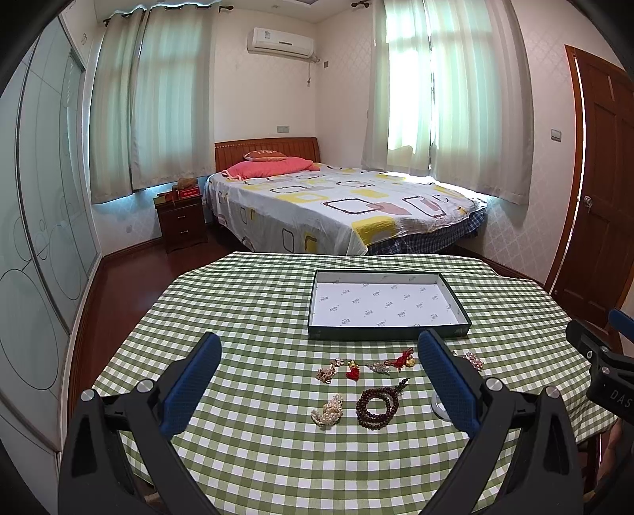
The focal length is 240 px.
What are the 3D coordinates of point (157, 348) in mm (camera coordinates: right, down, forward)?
(-330, 166, 391)

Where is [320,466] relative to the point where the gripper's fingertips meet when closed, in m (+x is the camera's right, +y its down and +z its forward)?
(0.001, 0.216, 0.098)

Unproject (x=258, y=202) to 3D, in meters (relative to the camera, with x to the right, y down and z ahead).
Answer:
(-0.357, -0.369, 1.334)

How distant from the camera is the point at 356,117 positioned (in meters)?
2.286

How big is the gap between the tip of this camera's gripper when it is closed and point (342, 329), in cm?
30.3

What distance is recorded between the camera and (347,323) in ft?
1.570

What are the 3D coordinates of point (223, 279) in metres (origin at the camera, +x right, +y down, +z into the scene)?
(-0.265, 0.036, 0.631)

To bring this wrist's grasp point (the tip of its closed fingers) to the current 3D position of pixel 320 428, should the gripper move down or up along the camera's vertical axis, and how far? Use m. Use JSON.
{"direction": "down", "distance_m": 0.189}

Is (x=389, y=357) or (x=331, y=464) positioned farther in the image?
(x=389, y=357)

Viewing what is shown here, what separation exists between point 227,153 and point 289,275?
2209 millimetres

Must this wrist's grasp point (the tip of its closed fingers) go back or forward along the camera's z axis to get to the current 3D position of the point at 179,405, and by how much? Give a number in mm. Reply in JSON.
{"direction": "back", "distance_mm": 64}

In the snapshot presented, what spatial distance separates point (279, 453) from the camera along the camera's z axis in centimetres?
24.4

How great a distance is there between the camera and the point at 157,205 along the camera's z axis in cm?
174.3

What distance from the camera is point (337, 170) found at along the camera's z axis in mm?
2336

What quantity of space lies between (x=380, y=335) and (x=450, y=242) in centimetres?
117.8

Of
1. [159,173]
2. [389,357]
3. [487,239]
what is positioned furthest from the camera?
[159,173]

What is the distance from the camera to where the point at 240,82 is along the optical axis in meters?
2.031

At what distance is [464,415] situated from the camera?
0.061 metres

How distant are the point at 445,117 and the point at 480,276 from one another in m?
1.591

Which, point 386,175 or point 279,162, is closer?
point 386,175

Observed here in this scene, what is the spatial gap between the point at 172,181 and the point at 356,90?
2.165m

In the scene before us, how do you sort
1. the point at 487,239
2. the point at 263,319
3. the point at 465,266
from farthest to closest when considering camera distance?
the point at 487,239 > the point at 465,266 > the point at 263,319

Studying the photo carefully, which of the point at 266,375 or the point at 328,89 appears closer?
the point at 266,375

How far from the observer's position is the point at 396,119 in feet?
6.010

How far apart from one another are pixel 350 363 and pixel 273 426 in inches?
6.59

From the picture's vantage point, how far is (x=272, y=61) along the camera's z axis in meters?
2.100

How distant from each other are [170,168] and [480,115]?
2.745m
